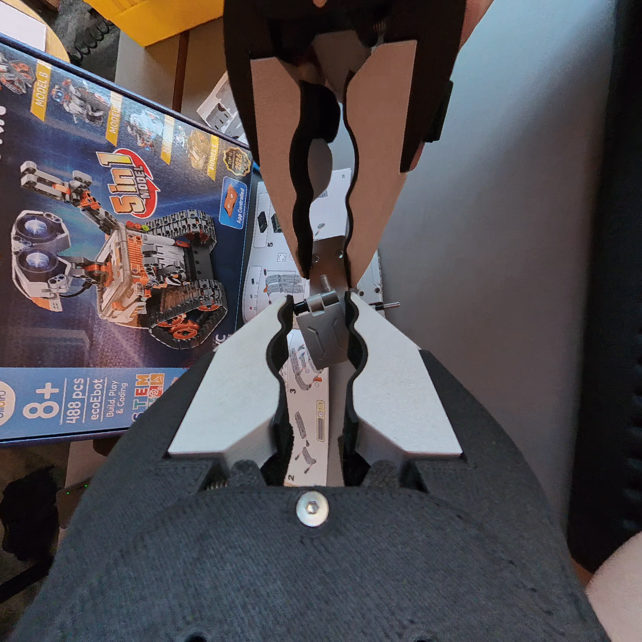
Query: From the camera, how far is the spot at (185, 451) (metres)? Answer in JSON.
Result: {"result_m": 0.064}
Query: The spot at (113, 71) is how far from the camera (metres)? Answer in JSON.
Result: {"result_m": 1.662}
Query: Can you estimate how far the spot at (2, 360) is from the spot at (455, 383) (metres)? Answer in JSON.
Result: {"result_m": 0.323}
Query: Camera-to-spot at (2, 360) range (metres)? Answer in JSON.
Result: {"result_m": 0.214}
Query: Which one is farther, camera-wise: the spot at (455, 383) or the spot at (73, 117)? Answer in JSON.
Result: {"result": "spot at (73, 117)"}
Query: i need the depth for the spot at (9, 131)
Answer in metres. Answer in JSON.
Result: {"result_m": 0.210}
